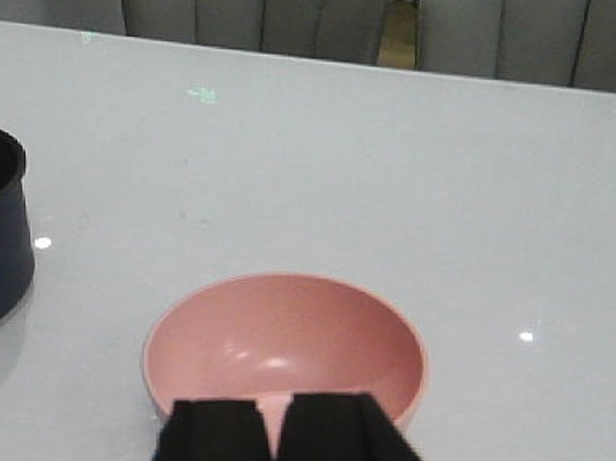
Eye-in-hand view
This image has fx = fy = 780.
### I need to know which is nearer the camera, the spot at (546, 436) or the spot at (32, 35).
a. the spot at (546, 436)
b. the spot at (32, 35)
a. the spot at (546, 436)

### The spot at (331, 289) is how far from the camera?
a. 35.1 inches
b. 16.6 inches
b. 16.6 inches

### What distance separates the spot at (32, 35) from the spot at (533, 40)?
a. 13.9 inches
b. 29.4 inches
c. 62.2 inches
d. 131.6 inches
b. 29.4 inches

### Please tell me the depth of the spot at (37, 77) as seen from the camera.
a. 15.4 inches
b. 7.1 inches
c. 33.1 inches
c. 33.1 inches

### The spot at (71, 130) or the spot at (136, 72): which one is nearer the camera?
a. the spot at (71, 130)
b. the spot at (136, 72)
a. the spot at (71, 130)

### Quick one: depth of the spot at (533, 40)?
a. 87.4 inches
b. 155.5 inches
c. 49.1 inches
c. 49.1 inches

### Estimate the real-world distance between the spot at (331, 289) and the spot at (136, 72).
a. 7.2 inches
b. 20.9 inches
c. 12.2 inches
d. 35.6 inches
b. 20.9 inches

